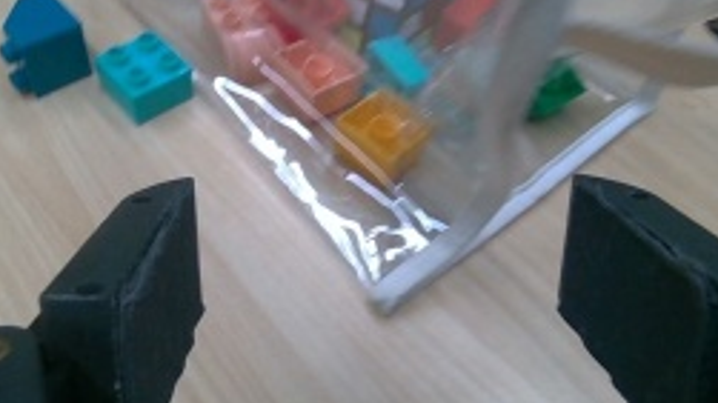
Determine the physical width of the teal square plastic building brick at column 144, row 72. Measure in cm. 3.4cm
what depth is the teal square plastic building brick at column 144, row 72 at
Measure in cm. 27.3cm
